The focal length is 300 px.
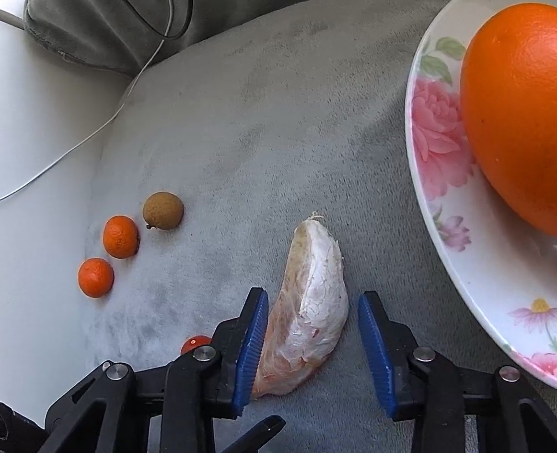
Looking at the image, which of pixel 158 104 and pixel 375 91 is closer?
pixel 375 91

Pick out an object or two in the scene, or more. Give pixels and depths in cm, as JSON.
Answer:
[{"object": "pomelo segment", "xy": [312, 309], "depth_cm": 11.0}, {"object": "cushion", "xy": [307, 88], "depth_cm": 15.5}, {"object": "floral plate", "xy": [431, 150], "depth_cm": 8.7}]

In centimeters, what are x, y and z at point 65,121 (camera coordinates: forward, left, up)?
(29.0, 27.7, 13.1)

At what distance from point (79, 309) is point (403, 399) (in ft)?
1.306

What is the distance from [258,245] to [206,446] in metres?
0.116

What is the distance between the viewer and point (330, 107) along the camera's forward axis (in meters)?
0.145

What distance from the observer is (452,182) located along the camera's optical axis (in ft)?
0.277

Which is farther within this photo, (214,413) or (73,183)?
(73,183)

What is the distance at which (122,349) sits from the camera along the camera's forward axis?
0.765 feet

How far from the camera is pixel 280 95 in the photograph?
166 mm

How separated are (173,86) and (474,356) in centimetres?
29.8

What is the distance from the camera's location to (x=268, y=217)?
0.158 m

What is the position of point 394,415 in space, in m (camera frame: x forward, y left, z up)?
(0.061, -0.029, -0.050)

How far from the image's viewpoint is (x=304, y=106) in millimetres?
154

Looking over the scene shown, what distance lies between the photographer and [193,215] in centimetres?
19.6

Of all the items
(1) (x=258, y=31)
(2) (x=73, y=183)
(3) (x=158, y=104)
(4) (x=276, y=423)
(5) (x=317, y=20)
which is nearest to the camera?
(4) (x=276, y=423)

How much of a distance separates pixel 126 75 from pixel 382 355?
434 millimetres

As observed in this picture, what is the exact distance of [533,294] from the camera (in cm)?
6.6
